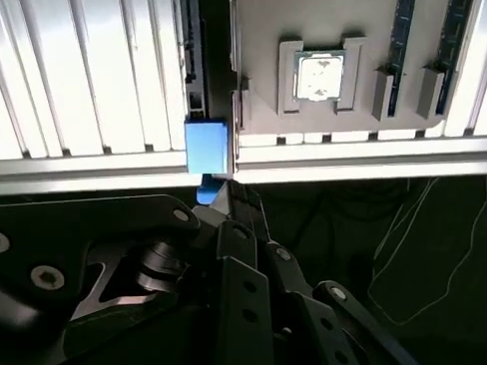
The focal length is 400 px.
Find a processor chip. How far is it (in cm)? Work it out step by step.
Location: (319, 70)
Endpoints: (318, 101), (319, 52)
Size in pixels = sqrt((319 - 318)^2 + (101 - 52)^2) = 49 px
True size ≈ 3.5 cm
Distance from the camera = focal length * true size / size in pixels = 400 * 3.5 / 49 = 28.6 cm
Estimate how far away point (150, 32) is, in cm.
31.1
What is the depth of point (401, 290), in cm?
147.9
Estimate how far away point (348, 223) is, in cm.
133.6
